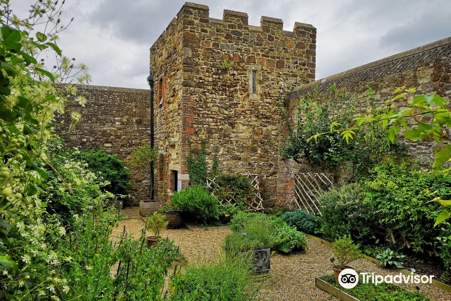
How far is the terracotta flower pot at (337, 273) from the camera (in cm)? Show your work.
Opposite edges: (332, 268), (351, 268)
Actual span ≈ 27.0 cm
Apparent span = 351 − 332 = 19 px
Focal length ≈ 320 px
Distance = focal length × actual span ÷ apparent span = 320 × 27.0 ÷ 19 = 454.7 cm
